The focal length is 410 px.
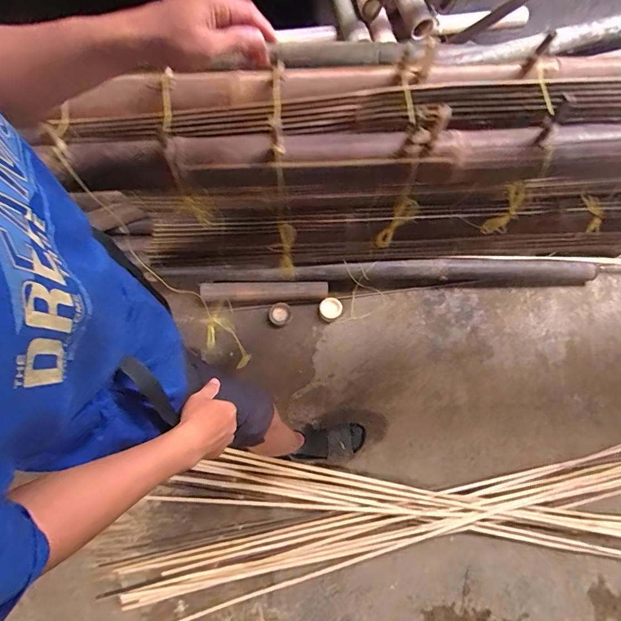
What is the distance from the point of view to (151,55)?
16.19 inches

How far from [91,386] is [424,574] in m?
1.243

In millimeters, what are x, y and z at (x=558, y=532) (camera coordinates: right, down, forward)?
(770, 691, 1273)

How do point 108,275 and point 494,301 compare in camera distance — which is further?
point 494,301

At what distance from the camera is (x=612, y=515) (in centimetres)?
128.8

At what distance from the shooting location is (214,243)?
94.1cm

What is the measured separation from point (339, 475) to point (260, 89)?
1148 millimetres

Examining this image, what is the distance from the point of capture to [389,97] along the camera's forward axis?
596 millimetres

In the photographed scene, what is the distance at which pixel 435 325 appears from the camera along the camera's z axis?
4.916 ft

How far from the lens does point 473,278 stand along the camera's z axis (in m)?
1.494

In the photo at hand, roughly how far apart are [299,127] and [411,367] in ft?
3.307

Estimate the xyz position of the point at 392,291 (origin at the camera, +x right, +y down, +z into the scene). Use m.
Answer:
(0.306, -0.069, 1.522)

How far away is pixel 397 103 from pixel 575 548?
4.663 ft

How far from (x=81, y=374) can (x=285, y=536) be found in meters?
1.118

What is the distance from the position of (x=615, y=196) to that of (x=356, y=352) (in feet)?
2.828

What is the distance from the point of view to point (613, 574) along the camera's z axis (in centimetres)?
124.8

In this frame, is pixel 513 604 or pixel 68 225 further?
pixel 513 604

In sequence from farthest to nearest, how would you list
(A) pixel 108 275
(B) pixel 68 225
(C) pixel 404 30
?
(C) pixel 404 30, (A) pixel 108 275, (B) pixel 68 225

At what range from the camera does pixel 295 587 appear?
124.4cm

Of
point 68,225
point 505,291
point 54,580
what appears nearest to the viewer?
point 68,225

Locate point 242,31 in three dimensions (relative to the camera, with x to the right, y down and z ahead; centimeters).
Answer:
(-7.2, -29.7, 43.5)

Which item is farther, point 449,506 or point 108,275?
point 449,506

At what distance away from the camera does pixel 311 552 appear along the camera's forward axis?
1263 mm
